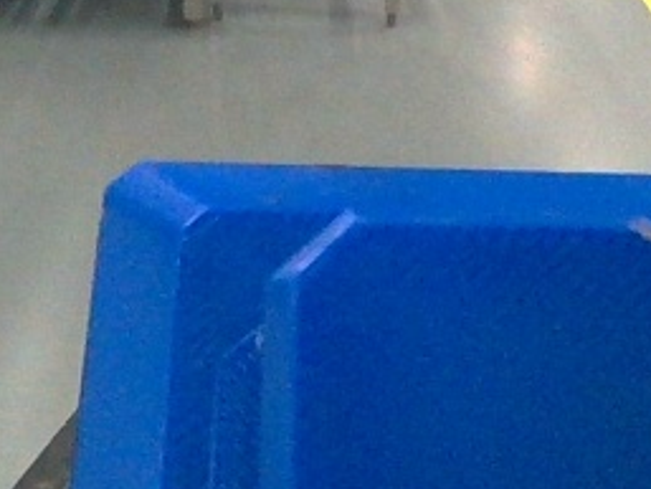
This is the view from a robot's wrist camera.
What's the spatial distance between the surface at <439, 186> and the surface at <125, 211>? A rough figure will do. Answer: 2 cm
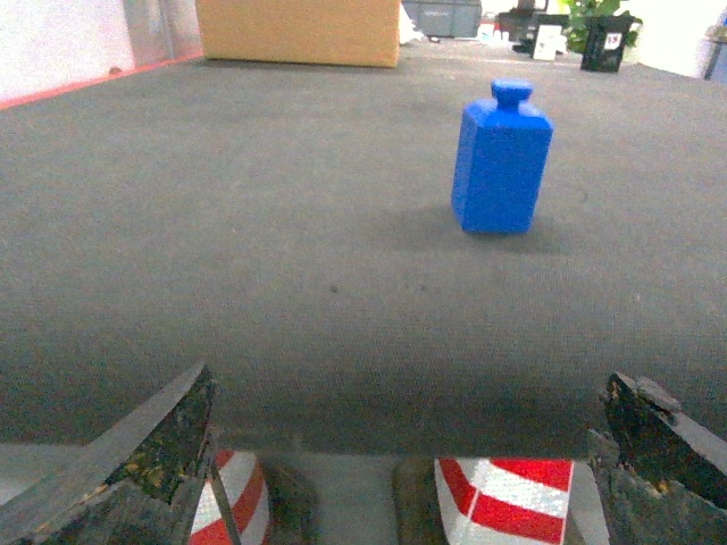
What's the spatial distance between the surface at <232, 275> and the surface at <628, 310>? A rough figure will do. Answer: 21 cm
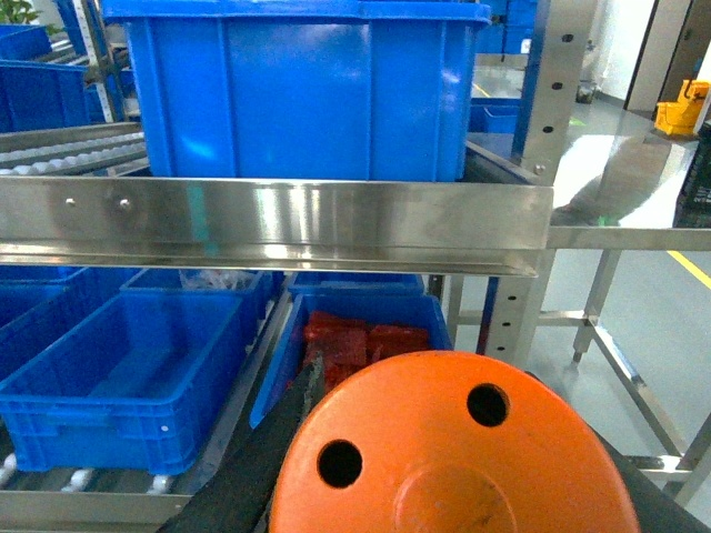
What's the spatial distance between the surface at <448, 83> and the surface at <487, 458>? A rough figure will do. Answer: 40 cm
